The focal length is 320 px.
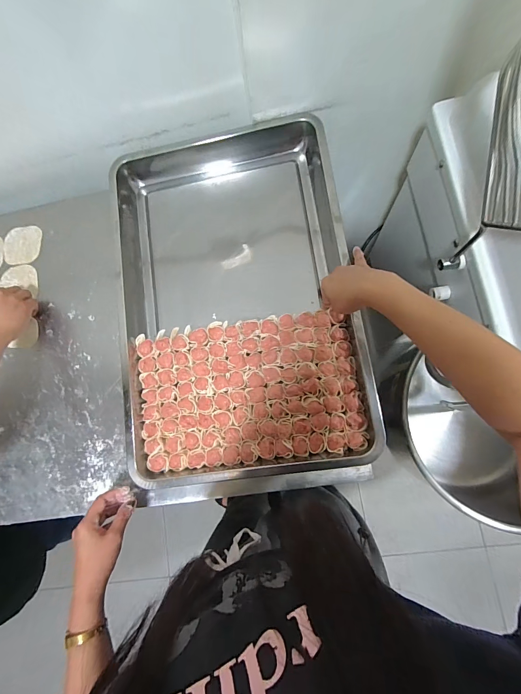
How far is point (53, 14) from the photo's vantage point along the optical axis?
440 mm

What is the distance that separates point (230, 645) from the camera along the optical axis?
0.639ft

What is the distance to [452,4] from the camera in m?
0.480

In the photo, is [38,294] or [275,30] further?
[38,294]

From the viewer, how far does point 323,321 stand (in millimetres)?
505

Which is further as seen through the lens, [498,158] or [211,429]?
[211,429]

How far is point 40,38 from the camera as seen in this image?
1.510 feet

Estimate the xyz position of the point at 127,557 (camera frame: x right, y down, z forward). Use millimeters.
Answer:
(-511, 810, 1161)

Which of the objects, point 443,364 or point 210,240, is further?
point 210,240

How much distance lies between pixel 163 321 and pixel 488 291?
50.5 cm

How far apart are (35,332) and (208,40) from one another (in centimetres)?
56.0

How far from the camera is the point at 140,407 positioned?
1.698 feet

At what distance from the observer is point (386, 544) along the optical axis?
1.124 metres

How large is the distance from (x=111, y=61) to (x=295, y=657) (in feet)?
2.341

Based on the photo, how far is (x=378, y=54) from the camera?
53.6 cm

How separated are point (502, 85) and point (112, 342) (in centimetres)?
62.5

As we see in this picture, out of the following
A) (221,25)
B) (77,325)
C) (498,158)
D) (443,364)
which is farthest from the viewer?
(77,325)

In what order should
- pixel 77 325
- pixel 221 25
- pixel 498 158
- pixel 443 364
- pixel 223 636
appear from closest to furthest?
pixel 223 636 → pixel 443 364 → pixel 498 158 → pixel 221 25 → pixel 77 325

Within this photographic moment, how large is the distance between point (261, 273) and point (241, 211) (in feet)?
0.405

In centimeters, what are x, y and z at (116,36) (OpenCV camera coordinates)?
(-20.3, -43.2, 46.0)

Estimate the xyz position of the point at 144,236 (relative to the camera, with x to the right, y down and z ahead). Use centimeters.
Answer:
(-22.3, -20.9, 61.2)

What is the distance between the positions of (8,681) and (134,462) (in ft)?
6.303

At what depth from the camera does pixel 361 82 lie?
567mm
